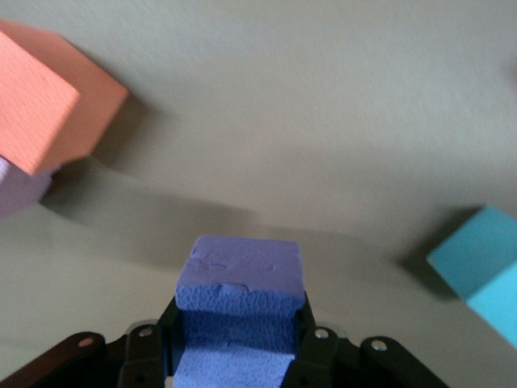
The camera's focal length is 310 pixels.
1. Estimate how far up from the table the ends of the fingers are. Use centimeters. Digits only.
9.5
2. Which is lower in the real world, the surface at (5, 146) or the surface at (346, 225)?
surface at (346, 225)
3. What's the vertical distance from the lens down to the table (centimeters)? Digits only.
23.1
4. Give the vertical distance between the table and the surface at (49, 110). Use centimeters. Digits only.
6.2
